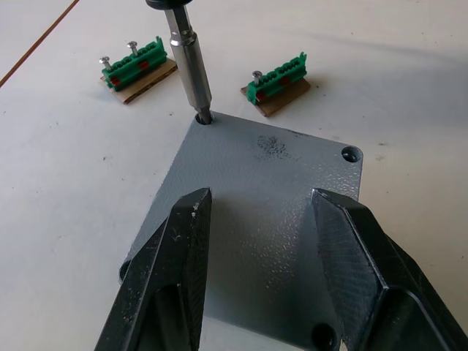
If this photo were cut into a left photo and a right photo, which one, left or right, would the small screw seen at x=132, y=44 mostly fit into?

Left.

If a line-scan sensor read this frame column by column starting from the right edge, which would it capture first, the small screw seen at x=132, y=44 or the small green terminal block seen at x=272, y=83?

The small green terminal block.

